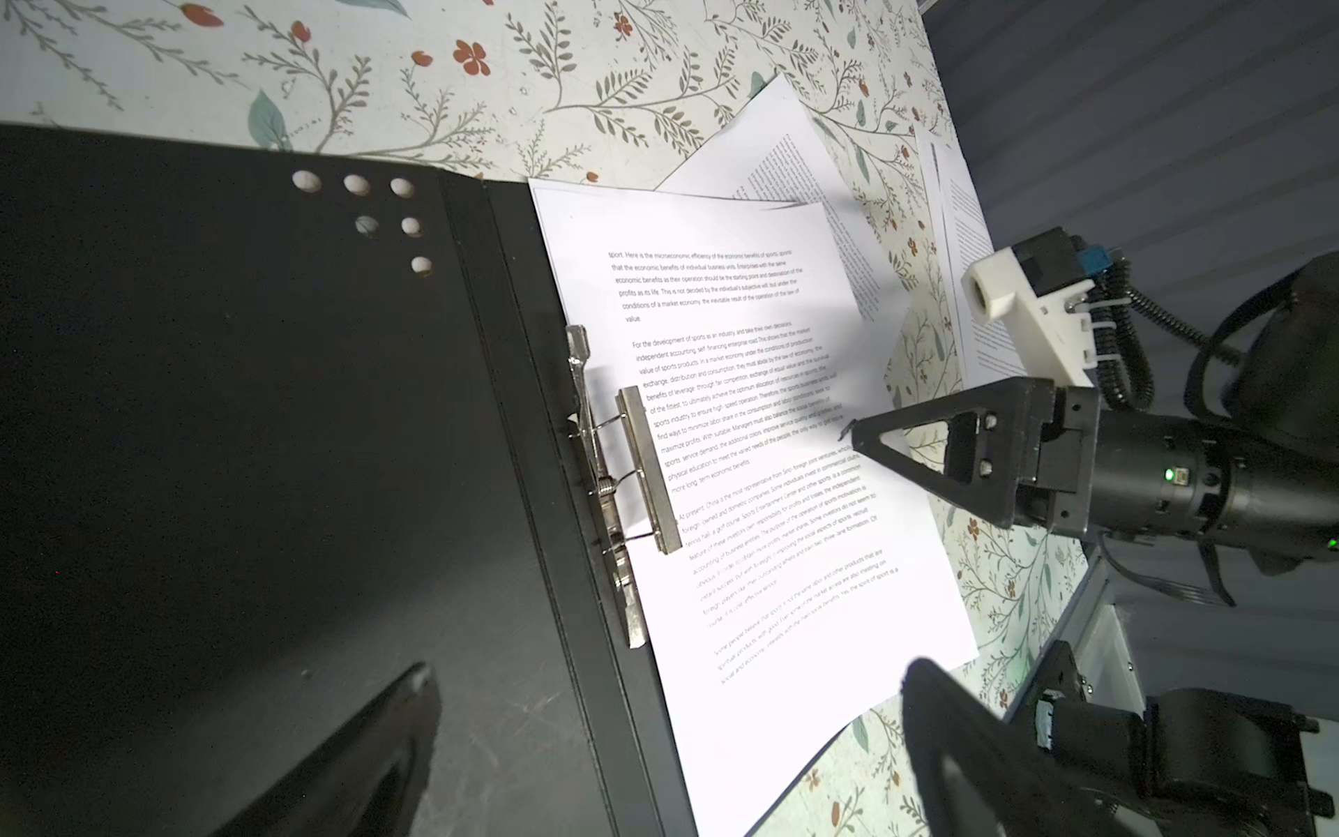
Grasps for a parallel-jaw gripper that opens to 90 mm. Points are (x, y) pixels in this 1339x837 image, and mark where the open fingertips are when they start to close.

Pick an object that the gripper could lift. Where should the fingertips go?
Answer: [[620, 600], [681, 477]]

